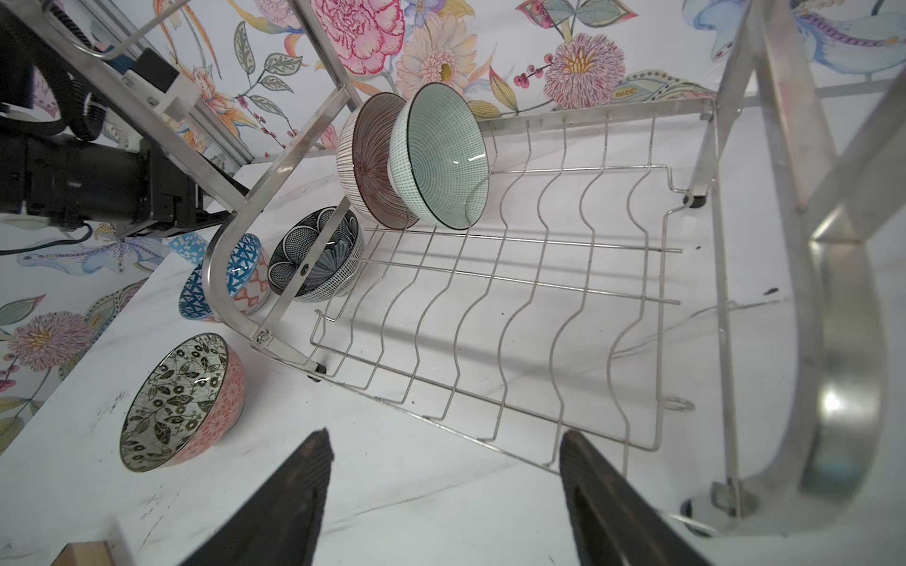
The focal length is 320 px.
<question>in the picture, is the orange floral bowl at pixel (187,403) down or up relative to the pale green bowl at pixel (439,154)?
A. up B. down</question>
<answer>B. down</answer>
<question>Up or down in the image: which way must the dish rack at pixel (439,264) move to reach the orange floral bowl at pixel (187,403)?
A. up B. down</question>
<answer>B. down</answer>
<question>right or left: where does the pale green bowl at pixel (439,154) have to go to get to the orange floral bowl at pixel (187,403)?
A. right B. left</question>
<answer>B. left</answer>
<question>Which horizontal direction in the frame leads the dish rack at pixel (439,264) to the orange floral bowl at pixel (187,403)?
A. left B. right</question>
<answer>A. left</answer>
